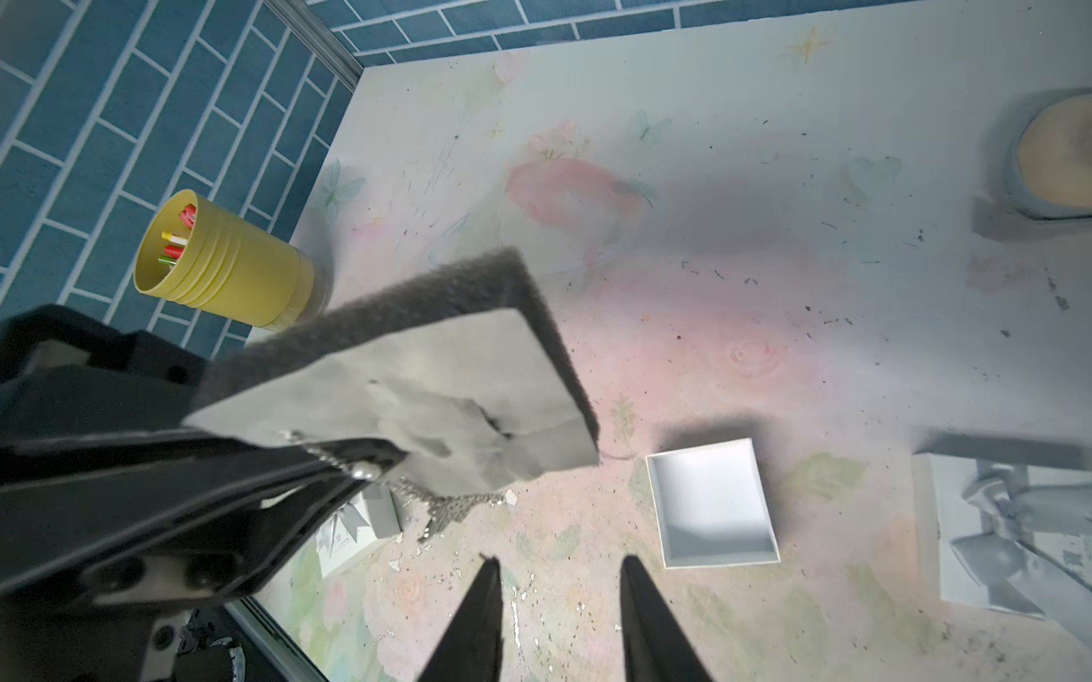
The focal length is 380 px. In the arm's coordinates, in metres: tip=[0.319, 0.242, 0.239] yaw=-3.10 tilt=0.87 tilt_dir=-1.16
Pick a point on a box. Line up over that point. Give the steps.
Box: pixel (714, 524)
Spot straight below the gripper: (672, 521)
Gap right in the image ≈ 0.029 m
Gap up in the image ≈ -0.001 m
Image right, in the arm's axes = (cos(yaw), sin(yaw)) = (cos(-3.10), sin(-3.10)) = (-0.999, -0.042)
Image up, in the arm's axes = (-sin(yaw), cos(yaw)) = (0.042, -0.999)
Move = gap right * image right + gap up * image up = 0.029 * (-0.999, -0.042) + (-0.001) * (0.042, -0.999) = (-0.029, 0.000) m
New position = tip + move = (0.319, 0.242) + (-0.029, 0.000) = (0.290, 0.242) m
Length of the move = sqrt((-0.029)^2 + 0.000^2) = 0.029 m
Lined up before moving (within 0.02 m)? 0.029 >= 0.02, so no
